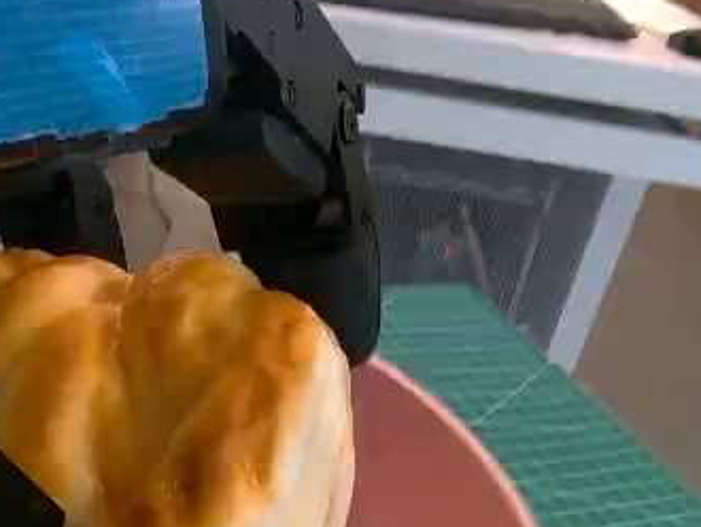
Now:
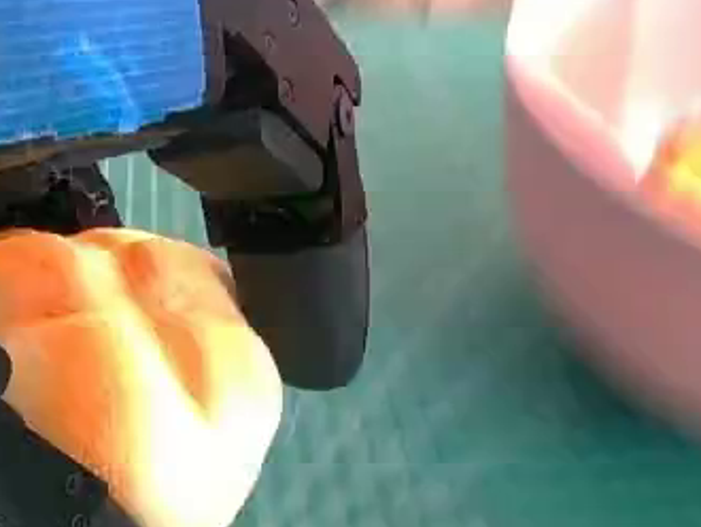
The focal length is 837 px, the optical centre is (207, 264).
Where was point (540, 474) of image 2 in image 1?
out of view
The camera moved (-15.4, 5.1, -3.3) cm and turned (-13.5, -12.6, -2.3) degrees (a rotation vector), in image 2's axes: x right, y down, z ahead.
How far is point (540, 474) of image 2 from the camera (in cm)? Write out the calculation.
In image 1: out of view, so can't triangulate
Estimated depth ≈ 23.6 cm
